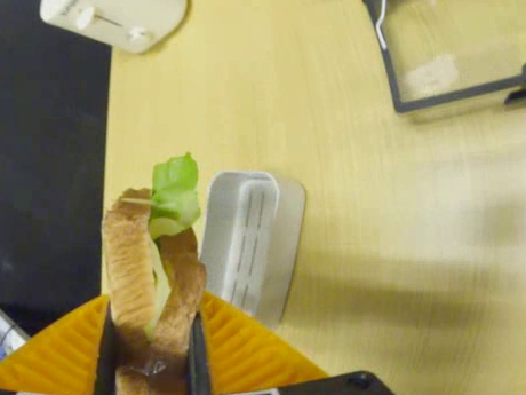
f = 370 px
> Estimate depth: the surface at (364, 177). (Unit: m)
The surface at (364, 177) is at a depth of 0.272m.
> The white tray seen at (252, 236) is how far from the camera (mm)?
From the viewpoint of this photo, the white tray seen at (252, 236) is 341mm away.
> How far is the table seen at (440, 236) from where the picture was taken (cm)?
Seen from the camera, the table seen at (440, 236) lies at a depth of 23.9cm.
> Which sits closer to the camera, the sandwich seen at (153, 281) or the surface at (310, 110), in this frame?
When the sandwich seen at (153, 281) and the surface at (310, 110) are compared by distance to the camera, the closer is the sandwich seen at (153, 281).
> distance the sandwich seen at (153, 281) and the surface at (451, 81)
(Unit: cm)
The sandwich seen at (153, 281) and the surface at (451, 81) sit about 24.5cm from each other.
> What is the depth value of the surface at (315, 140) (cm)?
Relative to the camera, the surface at (315, 140) sits at a depth of 29.5cm.
